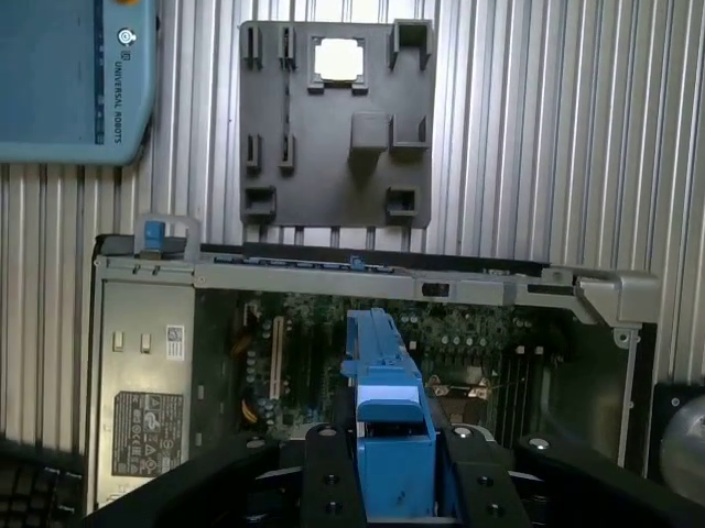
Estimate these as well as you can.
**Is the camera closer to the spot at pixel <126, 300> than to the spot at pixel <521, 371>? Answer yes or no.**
yes

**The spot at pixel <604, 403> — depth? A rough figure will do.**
14 in

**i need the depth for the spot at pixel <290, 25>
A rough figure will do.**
17 in

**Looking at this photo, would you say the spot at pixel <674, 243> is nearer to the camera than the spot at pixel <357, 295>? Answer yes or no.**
no

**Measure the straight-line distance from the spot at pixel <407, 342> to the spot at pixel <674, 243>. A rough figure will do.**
13 in

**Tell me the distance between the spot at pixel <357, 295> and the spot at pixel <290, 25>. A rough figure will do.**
12 in

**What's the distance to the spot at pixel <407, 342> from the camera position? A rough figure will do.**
18 in

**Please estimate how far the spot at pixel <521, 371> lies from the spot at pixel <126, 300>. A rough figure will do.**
15 in

